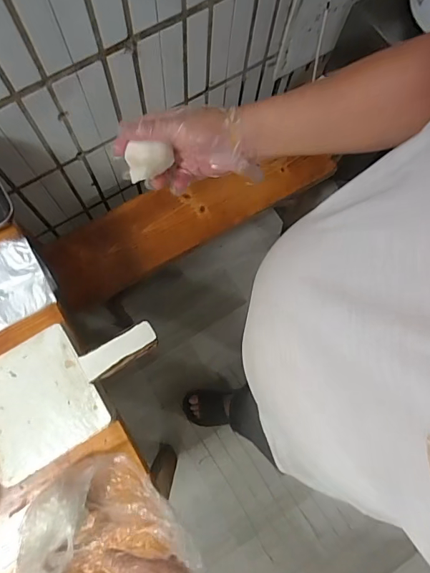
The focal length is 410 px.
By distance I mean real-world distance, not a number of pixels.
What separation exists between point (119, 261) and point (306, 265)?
31.25 inches

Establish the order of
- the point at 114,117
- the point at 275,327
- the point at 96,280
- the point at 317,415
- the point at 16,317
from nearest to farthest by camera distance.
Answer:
the point at 317,415 → the point at 275,327 → the point at 16,317 → the point at 114,117 → the point at 96,280

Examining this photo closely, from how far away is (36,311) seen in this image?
0.669 meters

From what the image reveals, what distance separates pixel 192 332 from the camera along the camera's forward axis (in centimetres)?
135.5

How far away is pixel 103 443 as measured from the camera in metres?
0.640

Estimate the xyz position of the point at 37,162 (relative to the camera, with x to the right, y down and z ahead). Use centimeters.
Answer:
(-39.3, -27.5, 86.8)

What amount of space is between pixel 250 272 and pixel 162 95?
2.194ft

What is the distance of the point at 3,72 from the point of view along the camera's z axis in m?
0.645

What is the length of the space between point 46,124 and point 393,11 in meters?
0.991

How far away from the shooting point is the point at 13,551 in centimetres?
59.7

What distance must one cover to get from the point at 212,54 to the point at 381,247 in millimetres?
799

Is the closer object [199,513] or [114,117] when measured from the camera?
[114,117]

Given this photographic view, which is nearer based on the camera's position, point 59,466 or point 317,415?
point 317,415

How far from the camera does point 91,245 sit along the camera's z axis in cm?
103.0

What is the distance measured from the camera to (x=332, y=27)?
109.3 centimetres

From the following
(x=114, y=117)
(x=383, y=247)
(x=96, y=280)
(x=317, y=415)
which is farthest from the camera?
(x=96, y=280)

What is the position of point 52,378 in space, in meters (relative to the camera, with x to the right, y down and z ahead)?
(-0.250, 0.140, 0.618)

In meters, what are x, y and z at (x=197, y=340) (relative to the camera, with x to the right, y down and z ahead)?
(-0.060, 0.177, 1.360)

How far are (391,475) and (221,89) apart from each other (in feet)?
3.226

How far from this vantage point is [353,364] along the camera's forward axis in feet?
0.890

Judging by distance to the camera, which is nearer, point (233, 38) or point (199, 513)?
point (233, 38)

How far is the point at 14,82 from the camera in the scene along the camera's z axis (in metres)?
0.670

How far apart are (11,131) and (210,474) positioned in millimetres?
1078
